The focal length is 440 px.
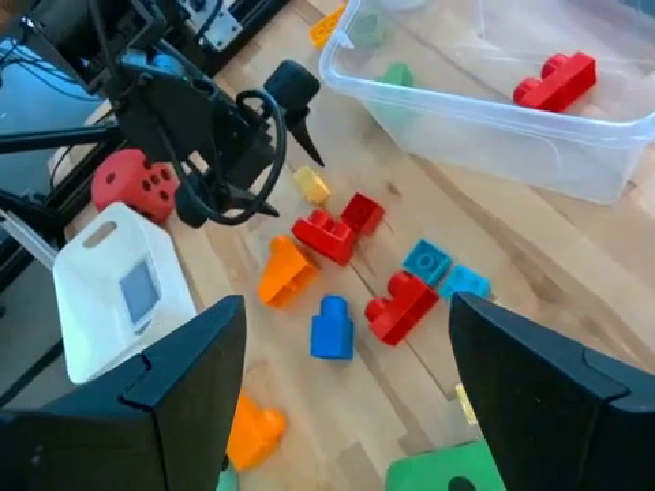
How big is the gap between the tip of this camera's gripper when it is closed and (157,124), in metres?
0.253

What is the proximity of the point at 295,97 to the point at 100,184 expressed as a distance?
33.0 cm

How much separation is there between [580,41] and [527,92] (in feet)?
0.278

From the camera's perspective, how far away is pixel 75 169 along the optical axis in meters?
0.733

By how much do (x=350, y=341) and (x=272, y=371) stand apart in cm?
9.8

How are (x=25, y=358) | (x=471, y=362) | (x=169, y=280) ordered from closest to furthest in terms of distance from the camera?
1. (x=471, y=362)
2. (x=169, y=280)
3. (x=25, y=358)

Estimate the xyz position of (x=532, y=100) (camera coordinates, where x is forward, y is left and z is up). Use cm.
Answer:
(39.7, -18.2, 12.9)

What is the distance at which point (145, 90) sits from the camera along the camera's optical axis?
29.2 cm

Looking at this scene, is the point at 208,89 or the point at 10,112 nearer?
the point at 208,89

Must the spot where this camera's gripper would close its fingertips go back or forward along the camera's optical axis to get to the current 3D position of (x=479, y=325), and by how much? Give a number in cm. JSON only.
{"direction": "back", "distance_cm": 1.8}

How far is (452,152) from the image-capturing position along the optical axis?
412 millimetres

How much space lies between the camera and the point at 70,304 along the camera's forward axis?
21.63 inches

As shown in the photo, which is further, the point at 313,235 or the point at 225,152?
the point at 313,235

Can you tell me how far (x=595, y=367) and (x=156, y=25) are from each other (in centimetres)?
35.2

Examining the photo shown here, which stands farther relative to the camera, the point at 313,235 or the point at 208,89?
the point at 313,235

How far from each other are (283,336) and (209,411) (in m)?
0.403

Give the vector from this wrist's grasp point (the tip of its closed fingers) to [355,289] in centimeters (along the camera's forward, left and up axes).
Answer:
(34.4, -2.1, -2.7)

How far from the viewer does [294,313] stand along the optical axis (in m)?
0.477

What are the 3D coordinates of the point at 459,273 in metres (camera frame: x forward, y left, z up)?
(0.391, -0.114, -0.024)

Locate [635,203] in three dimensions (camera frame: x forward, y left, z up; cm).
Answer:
(36.6, -25.0, 3.4)

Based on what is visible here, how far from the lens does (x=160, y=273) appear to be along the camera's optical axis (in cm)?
52.4

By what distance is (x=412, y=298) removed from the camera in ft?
1.288

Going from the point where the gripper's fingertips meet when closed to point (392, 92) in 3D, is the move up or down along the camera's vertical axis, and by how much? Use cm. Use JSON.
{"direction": "up", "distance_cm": 13.4}

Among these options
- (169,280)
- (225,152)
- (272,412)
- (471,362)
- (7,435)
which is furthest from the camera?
(169,280)

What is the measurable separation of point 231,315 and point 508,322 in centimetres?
5.5

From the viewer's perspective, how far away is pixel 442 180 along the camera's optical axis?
17.72 inches

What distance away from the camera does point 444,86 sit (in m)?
0.485
